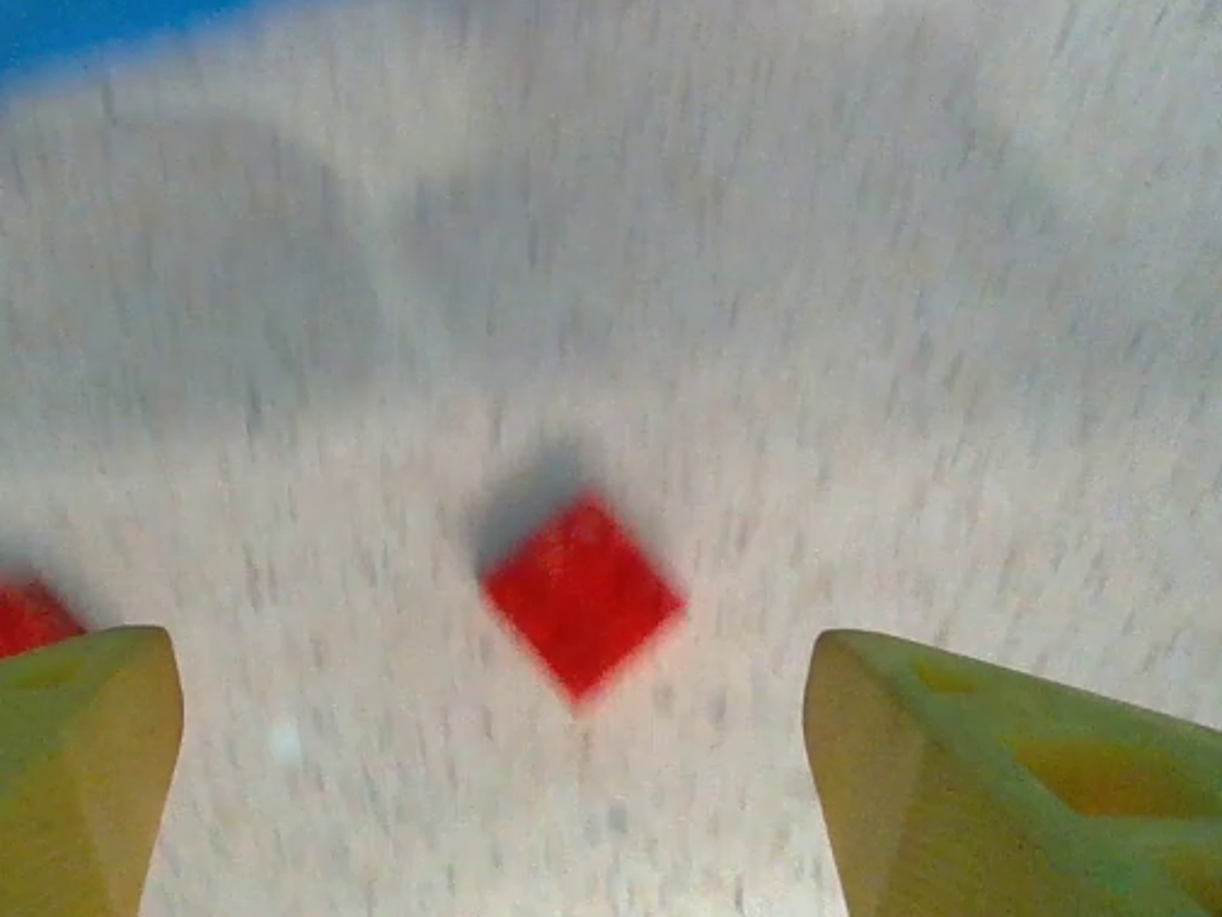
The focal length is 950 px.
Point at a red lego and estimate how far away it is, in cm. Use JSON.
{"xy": [584, 596], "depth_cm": 19.1}
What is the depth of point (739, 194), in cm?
22.5
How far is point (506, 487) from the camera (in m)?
0.21
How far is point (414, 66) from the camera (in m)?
0.23
